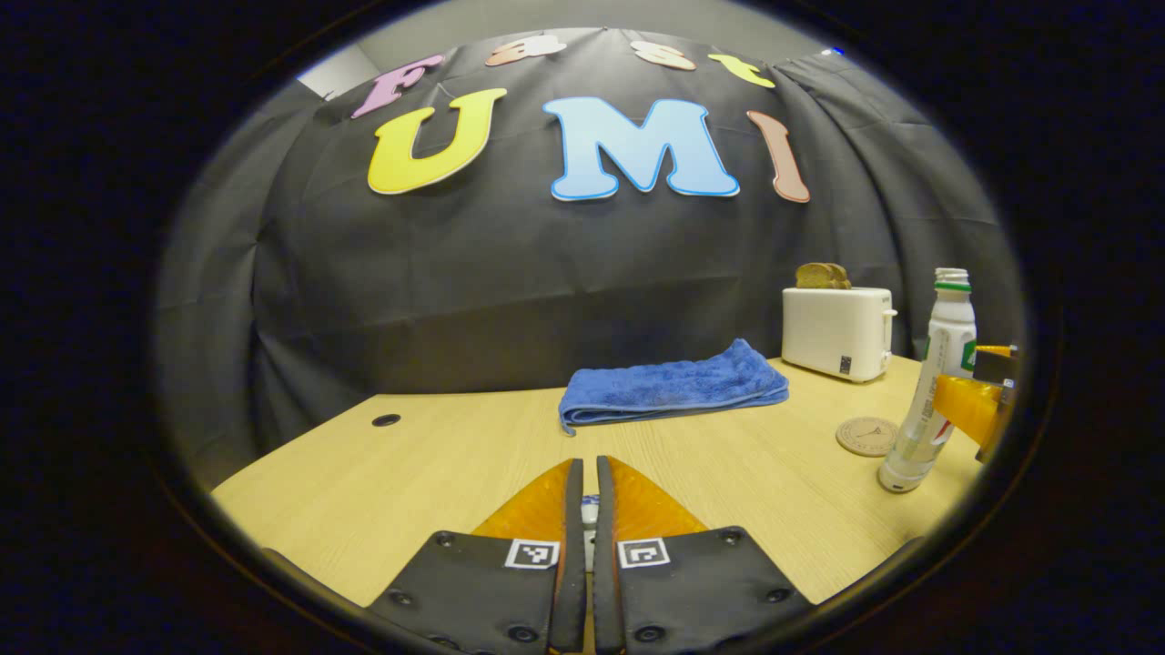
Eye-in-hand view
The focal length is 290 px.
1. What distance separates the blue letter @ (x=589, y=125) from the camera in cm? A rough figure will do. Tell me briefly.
Approximately 45cm.
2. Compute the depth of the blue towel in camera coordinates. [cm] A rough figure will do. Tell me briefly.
41cm or so.
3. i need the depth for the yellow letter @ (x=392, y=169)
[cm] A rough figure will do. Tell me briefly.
Estimated at 43cm.
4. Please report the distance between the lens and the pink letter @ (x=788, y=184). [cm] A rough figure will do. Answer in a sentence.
I'd say 48cm.
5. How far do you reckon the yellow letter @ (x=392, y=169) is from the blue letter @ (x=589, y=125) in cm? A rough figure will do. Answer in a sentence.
It's about 44cm.
